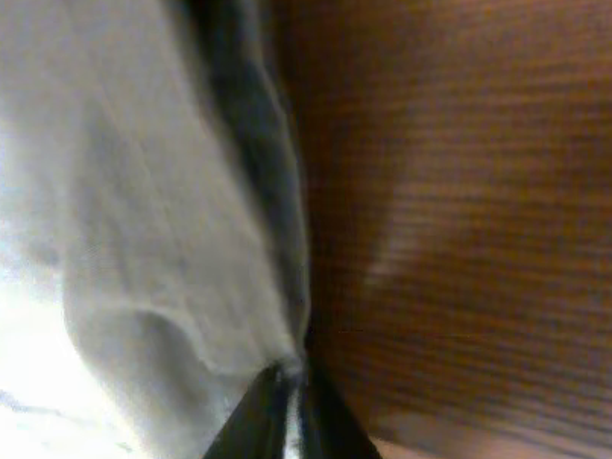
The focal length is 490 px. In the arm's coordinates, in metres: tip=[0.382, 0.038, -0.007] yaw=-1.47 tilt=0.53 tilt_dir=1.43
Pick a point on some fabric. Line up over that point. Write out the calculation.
Fabric: pixel (58, 277)
Spot straight below the gripper: (300, 386)
Offset right in the image: about -0.061 m
Offset up in the image: about 0.012 m
Image right, in the arm's axes = (cos(yaw), sin(yaw)) = (cos(-1.47), sin(-1.47)) = (0.101, -0.995)
Image up, in the arm's axes = (-sin(yaw), cos(yaw)) = (0.995, 0.101)
Move = offset right * image right + offset up * image up = -0.061 * (0.101, -0.995) + 0.012 * (0.995, 0.101) = (0.006, 0.062) m
Goal = tip + move = (0.382, 0.038) + (0.006, 0.062) = (0.388, 0.100) m
Length of the move = sqrt(0.006^2 + 0.062^2) = 0.062 m
Lined up before the move (within 0.02 m)? 0.062 >= 0.02, so no
